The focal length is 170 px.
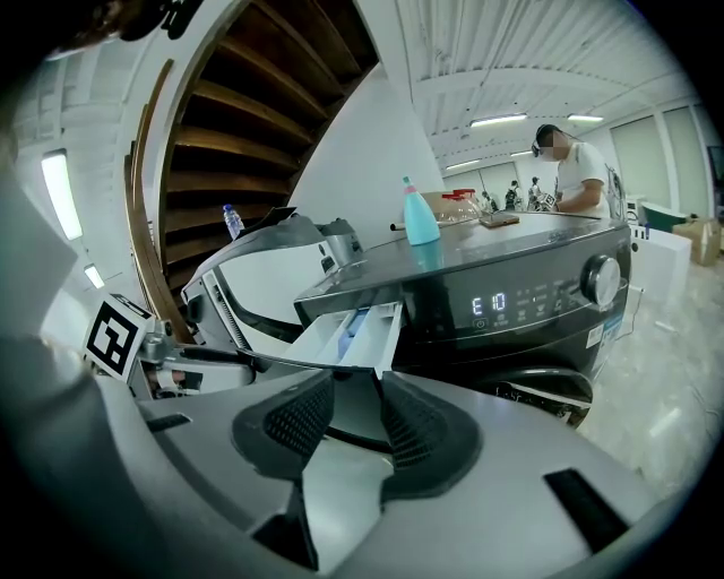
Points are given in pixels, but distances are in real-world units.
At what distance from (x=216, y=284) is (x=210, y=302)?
0.094 metres

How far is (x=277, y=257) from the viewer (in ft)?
1.639

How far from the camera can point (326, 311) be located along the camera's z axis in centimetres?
27.6

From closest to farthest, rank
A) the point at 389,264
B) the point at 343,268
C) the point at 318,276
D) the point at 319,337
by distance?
the point at 319,337 → the point at 389,264 → the point at 343,268 → the point at 318,276

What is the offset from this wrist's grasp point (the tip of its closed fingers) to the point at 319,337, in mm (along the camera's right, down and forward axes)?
(-63, 33, 161)

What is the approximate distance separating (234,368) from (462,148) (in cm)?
561.3

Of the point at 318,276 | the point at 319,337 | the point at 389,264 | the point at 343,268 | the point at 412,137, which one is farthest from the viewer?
the point at 412,137

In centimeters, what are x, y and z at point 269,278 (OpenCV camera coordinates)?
(-29.0, -1.9, 49.5)

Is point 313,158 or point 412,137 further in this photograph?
point 313,158

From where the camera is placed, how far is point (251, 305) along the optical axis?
0.502m

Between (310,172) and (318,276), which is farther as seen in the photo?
(310,172)

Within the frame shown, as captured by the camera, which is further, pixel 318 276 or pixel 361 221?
pixel 361 221

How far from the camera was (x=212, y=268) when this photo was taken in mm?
479

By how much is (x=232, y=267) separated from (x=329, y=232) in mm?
804

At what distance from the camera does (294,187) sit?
1578mm

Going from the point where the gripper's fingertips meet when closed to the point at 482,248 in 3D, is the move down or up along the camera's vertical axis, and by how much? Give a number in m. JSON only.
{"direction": "up", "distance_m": 0.105}

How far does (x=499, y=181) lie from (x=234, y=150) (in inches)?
288.01

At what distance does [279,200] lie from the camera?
65.11 inches

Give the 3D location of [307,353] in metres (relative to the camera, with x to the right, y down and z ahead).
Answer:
(-0.073, 0.090, 0.209)

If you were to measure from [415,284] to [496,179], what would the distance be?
7.329 meters

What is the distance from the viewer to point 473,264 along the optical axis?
0.172m

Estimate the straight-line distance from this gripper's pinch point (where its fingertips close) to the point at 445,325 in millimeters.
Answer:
146

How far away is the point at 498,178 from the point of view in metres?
4.455

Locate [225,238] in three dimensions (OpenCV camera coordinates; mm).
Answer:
(-1287, -441, 1320)

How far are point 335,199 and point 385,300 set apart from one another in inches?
64.28

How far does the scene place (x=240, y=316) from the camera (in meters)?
0.510

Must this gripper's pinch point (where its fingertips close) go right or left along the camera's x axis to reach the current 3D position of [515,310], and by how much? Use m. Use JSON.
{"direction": "right", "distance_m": 0.191}
